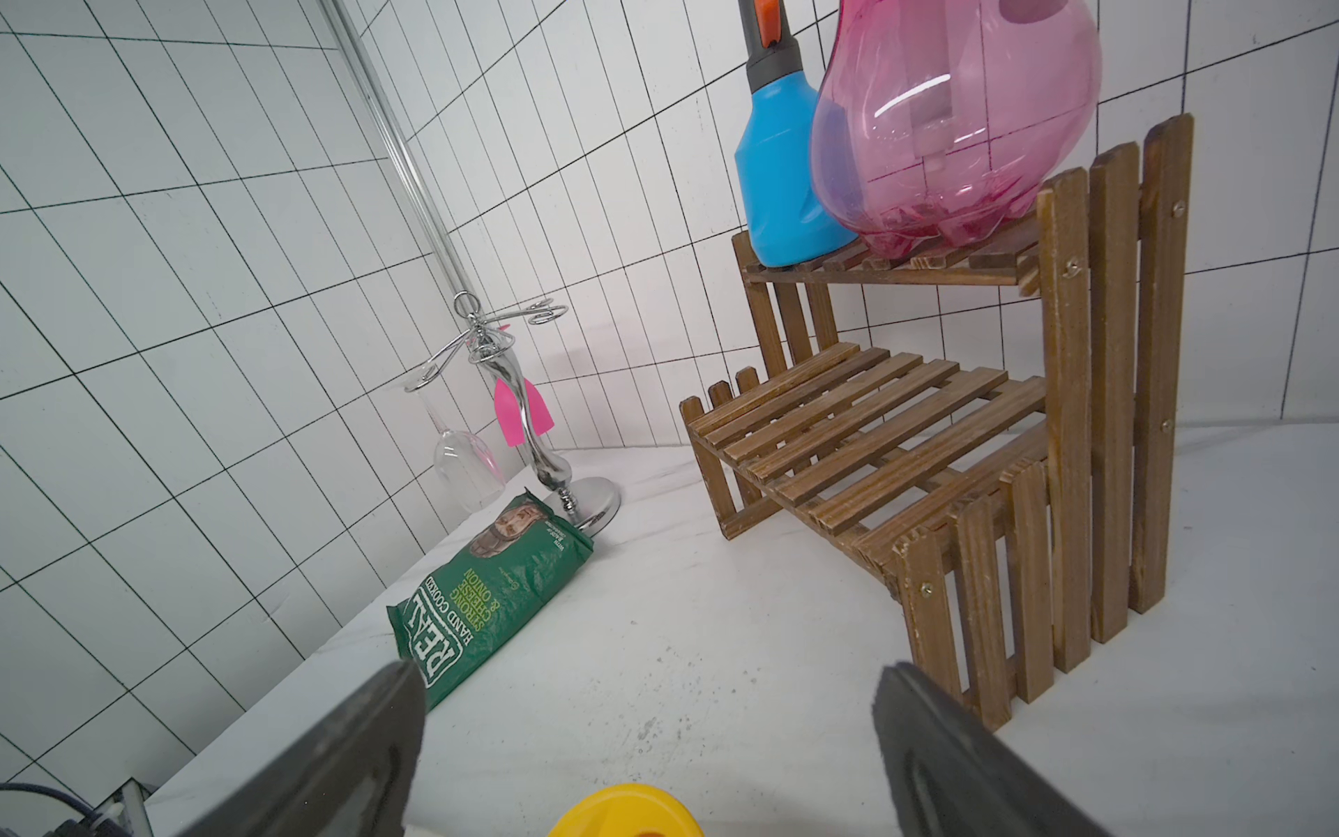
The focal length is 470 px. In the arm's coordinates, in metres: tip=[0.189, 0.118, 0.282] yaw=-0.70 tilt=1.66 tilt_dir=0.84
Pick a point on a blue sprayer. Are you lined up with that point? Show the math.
Blue sprayer: at (792, 228)
Spot straight below the gripper: below the picture
Error right in the picture ≈ 0.132 m
Error up in the picture ≈ 0.336 m
Picture right, in the arm's axes = (cos(yaw), sin(yaw)) = (cos(-0.70), sin(-0.70)) = (0.765, -0.644)
Picture up, in the arm's axes = (-sin(yaw), cos(yaw)) = (0.644, 0.765)
Move = error right * picture right + error up * picture up = 0.132 * (0.765, -0.644) + 0.336 * (0.644, 0.765) = (0.317, 0.172) m
Goal = tip + move = (0.189, 0.118) + (0.317, 0.172) = (0.506, 0.290) m
Distance to move = sqrt(0.317^2 + 0.172^2) = 0.361 m
Lined up (within 0.02 m)? 0.361 >= 0.02, so no
